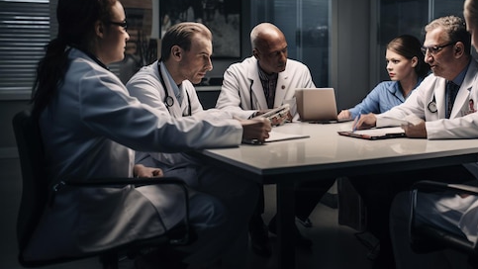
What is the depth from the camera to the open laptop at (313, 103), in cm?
317.4
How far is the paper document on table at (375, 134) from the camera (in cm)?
258.0
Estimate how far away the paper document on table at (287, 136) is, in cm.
251.6
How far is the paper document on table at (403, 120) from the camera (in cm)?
292.4
